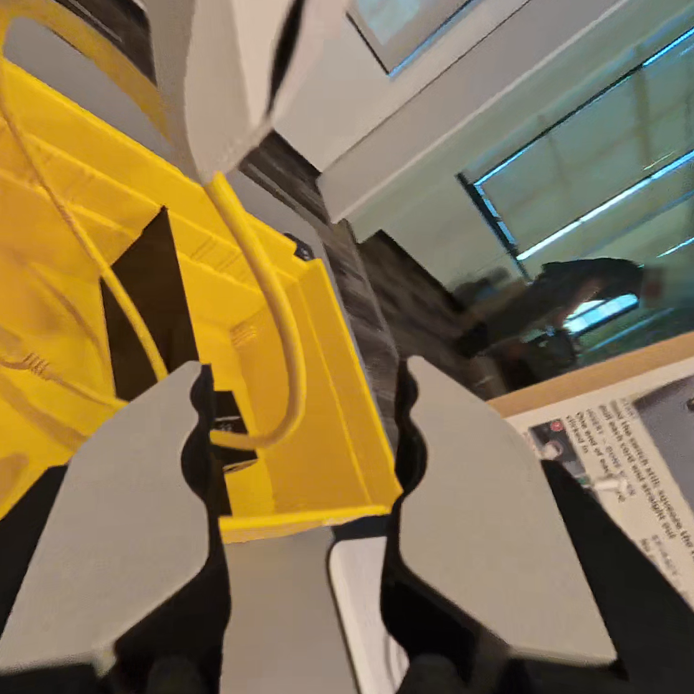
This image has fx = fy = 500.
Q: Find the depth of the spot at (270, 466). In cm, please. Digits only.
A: 38.7
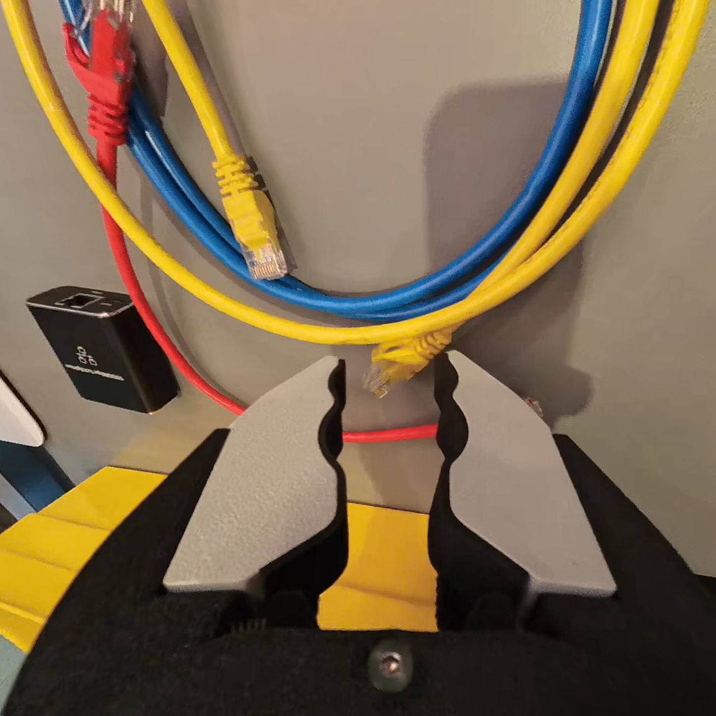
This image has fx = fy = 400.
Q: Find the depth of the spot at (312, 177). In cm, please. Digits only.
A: 14.1
